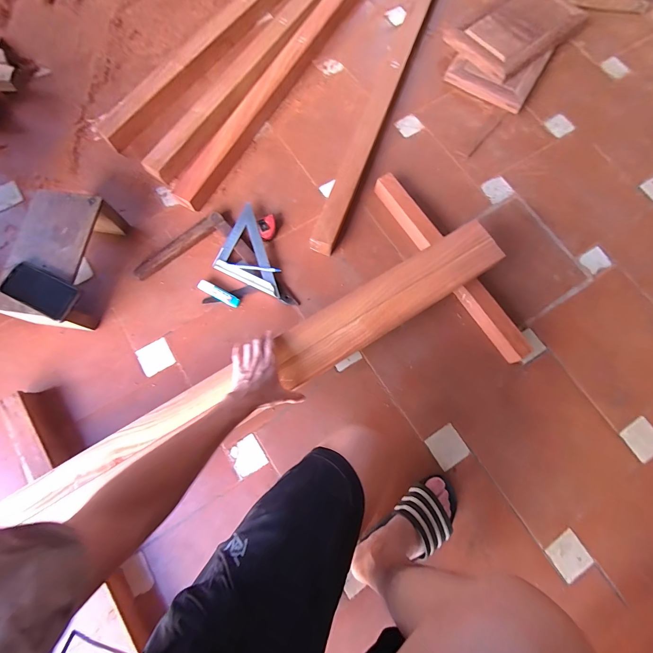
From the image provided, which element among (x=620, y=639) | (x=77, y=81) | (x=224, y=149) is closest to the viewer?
(x=620, y=639)

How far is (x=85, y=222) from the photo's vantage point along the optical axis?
70.6cm

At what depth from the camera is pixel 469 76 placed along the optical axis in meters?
0.960

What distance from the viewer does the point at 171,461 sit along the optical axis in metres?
0.421

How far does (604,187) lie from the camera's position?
902mm

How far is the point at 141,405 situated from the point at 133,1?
4.198ft

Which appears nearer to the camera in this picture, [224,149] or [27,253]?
[27,253]

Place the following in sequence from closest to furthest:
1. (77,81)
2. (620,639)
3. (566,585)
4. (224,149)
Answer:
(620,639), (566,585), (224,149), (77,81)

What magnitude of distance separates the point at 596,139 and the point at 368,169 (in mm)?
659

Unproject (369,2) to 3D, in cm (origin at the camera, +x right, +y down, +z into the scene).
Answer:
(14.6, -110.8, 111.2)

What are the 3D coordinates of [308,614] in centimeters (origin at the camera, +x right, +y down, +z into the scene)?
(-2.1, 34.6, 39.1)

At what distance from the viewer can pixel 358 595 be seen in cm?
64.9

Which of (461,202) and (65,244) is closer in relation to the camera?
(65,244)

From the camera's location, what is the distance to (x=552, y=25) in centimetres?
97.4

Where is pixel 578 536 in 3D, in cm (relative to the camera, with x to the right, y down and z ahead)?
(52.6, 43.7, 67.7)

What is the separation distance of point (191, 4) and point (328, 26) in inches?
17.97

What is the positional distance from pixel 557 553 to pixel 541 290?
23.02 inches

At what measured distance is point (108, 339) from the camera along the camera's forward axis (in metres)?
0.744

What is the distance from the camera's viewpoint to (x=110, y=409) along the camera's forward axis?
711 mm

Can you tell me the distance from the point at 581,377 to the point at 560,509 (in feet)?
1.028

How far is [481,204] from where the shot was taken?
882mm

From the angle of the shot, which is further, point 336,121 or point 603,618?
point 336,121

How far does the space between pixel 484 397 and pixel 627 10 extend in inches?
54.65
